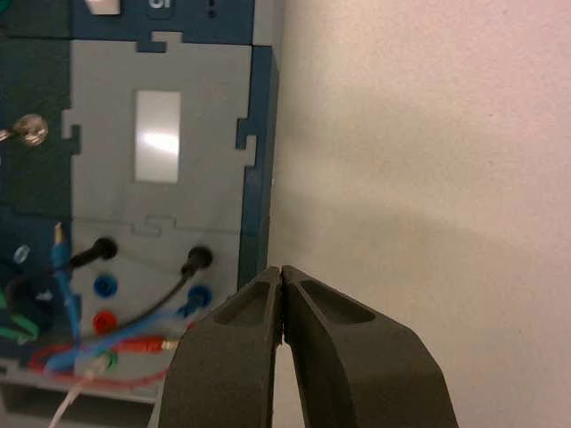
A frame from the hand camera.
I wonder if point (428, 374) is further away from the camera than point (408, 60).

No

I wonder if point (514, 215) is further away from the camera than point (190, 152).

Yes

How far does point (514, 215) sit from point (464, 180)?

About 1.7 inches apart.

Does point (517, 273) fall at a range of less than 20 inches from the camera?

Yes

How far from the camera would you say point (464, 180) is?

It's 11.0 inches away.

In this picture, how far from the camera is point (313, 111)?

10.9 inches or so.

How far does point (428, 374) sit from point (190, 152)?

About 6.4 inches.

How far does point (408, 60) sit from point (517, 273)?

Just about 6.8 inches.

